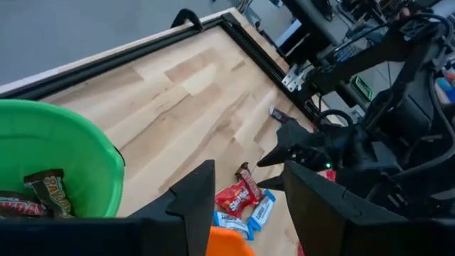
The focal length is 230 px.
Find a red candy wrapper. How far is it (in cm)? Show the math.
Pixel: (232, 198)
Edge pixels: (228, 187), (241, 215)
Span in pixels = sqrt((241 - 228)^2 + (215 - 187)^2) = 31 px
Actual span: about 5.9 cm
Depth = focal length * actual span / span in pixels = 230 * 5.9 / 31 = 43.8 cm
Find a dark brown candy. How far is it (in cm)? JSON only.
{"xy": [45, 181], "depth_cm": 28.4}
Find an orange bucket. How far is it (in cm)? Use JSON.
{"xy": [226, 244], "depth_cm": 27.8}
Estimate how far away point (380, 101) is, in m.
0.34
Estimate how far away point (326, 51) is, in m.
0.99
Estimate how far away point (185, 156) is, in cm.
45.4
